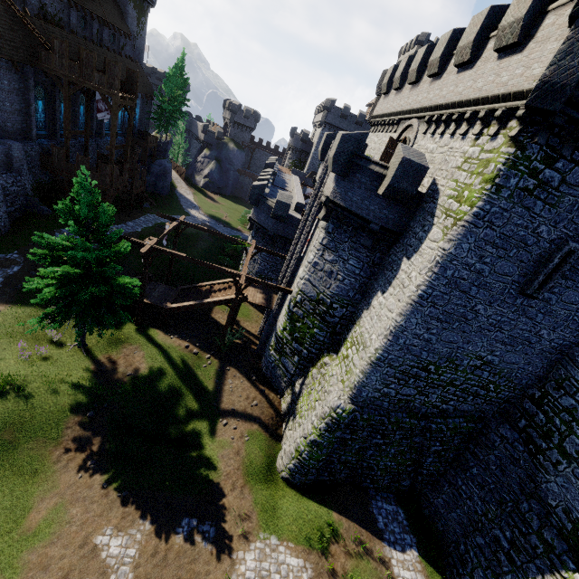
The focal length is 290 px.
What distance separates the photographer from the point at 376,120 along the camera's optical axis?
2420cm

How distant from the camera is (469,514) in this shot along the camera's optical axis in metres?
14.7

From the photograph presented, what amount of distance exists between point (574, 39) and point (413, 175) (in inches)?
225

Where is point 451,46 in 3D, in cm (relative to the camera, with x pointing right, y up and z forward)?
(818, 1223, 1458)

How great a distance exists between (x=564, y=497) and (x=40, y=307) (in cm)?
2992

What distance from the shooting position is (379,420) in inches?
599

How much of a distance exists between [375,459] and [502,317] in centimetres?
987

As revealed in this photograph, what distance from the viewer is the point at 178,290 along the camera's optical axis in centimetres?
2403

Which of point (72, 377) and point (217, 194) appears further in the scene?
point (217, 194)

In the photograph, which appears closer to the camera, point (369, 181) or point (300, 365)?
point (369, 181)

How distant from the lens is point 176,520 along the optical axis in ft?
42.9

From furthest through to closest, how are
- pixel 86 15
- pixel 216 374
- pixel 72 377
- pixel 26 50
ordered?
pixel 86 15 > pixel 26 50 > pixel 216 374 > pixel 72 377

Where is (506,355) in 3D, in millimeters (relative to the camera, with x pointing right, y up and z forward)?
(10104, -3101, 13500)

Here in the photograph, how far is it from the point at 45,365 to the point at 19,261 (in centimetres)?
1012

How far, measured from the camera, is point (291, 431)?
1748cm

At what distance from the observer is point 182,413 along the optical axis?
1741 centimetres

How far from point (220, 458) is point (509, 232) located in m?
17.2

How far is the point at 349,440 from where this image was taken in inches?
611

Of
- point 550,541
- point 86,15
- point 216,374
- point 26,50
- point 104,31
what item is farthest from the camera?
point 104,31

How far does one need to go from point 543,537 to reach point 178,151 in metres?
70.2

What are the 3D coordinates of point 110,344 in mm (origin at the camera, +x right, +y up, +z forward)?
(-11804, -3616, 19125)

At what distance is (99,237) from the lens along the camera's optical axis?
1462cm

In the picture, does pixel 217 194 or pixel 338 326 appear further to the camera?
pixel 217 194
